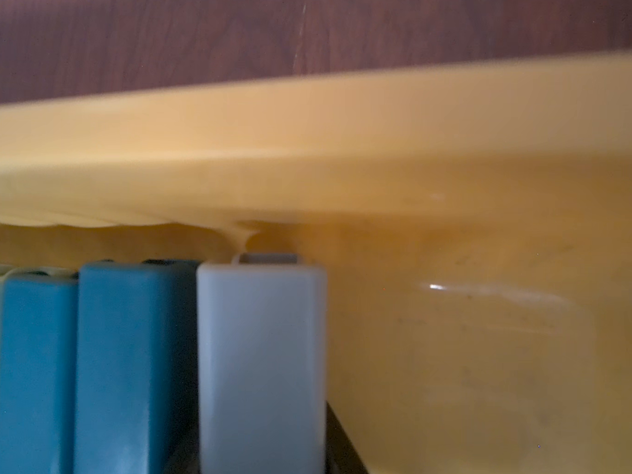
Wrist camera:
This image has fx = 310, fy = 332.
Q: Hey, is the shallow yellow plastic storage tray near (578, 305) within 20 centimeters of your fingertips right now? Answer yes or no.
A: Yes
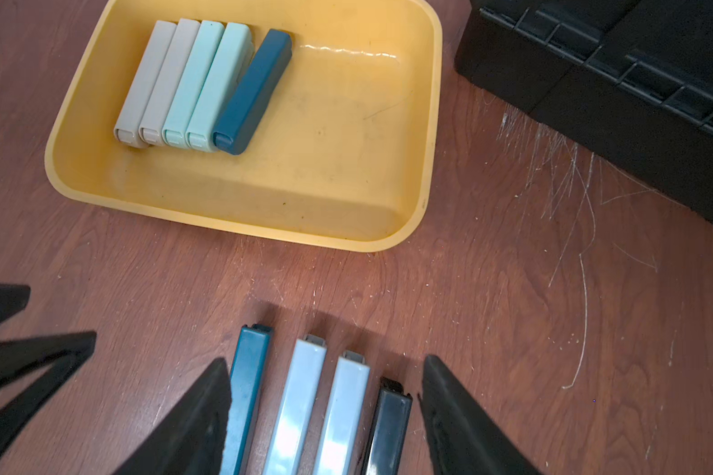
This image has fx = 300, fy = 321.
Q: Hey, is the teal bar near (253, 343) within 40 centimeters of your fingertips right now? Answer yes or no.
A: Yes
